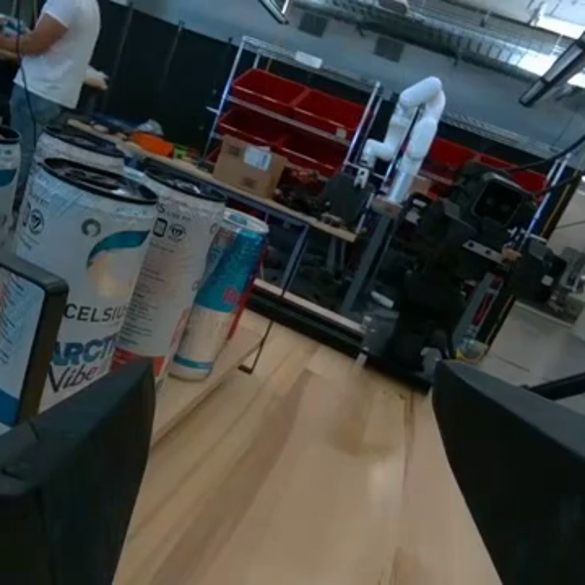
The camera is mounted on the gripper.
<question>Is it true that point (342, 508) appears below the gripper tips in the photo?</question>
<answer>yes</answer>
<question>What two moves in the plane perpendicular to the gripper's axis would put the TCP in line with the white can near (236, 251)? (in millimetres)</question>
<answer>left: 29mm / down: 46mm</answer>
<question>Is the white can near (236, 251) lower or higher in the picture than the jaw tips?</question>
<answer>higher</answer>
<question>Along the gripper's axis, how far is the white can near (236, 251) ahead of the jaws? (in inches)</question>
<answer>~11.3in</answer>
